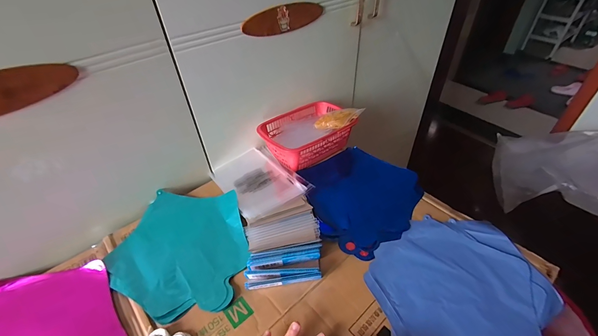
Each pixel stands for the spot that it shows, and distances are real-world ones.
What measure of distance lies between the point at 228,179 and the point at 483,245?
1.666 feet

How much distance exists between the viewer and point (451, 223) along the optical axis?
1.713 ft

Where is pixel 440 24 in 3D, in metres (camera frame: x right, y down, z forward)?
(0.529, -0.537, 1.064)

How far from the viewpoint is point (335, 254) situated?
0.47m

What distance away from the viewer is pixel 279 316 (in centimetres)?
41.1

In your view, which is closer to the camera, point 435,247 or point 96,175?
point 435,247

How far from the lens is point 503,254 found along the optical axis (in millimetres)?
477

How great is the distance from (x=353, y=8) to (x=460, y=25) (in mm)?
2243

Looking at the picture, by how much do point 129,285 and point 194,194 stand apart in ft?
0.68

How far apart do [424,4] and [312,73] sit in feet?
1.96

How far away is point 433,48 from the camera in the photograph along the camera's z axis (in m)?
1.13

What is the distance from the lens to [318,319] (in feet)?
1.34

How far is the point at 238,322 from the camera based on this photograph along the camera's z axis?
1.340 feet

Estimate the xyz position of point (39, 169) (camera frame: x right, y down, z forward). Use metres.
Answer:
(-0.452, 0.003, 0.508)

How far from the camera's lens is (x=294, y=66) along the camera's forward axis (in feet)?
2.65

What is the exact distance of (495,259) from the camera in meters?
0.47

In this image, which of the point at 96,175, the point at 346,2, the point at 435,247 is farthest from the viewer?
the point at 346,2

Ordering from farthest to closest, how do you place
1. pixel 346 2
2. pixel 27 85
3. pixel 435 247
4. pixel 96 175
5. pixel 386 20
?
pixel 386 20, pixel 346 2, pixel 96 175, pixel 435 247, pixel 27 85

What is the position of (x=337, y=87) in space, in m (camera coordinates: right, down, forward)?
(0.116, -0.241, 0.855)

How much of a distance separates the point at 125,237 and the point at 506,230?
2117 millimetres

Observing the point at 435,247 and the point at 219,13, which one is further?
the point at 219,13

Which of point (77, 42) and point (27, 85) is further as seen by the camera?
point (77, 42)

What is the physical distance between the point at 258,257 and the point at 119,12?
625 millimetres
